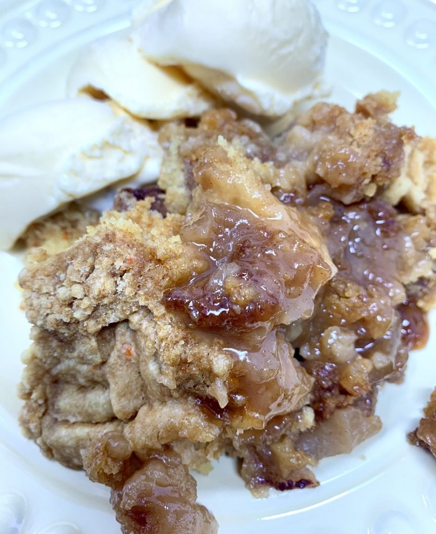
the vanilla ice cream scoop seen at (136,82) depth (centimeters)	21
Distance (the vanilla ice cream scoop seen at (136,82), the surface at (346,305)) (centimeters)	9
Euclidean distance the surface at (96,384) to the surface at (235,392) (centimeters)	4
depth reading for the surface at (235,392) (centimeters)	16
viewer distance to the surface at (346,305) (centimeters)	18
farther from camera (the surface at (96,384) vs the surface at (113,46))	surface at (113,46)
